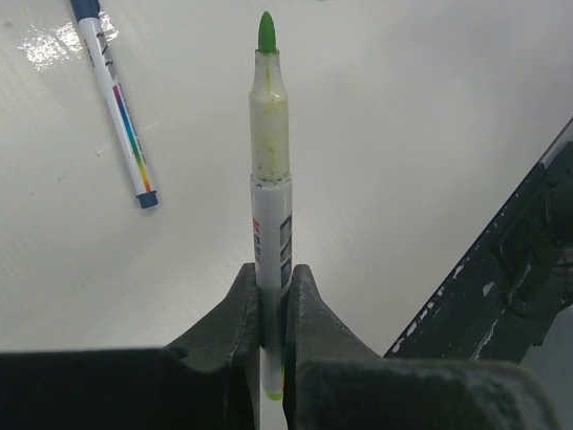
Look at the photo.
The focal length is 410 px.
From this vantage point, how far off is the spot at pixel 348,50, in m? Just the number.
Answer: 0.297
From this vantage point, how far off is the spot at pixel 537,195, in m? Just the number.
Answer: 0.387
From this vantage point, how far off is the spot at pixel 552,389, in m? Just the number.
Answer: 0.380
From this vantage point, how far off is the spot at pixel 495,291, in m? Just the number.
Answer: 0.354
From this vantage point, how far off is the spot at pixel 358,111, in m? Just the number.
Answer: 0.297
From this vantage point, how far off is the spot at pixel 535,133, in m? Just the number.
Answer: 0.415
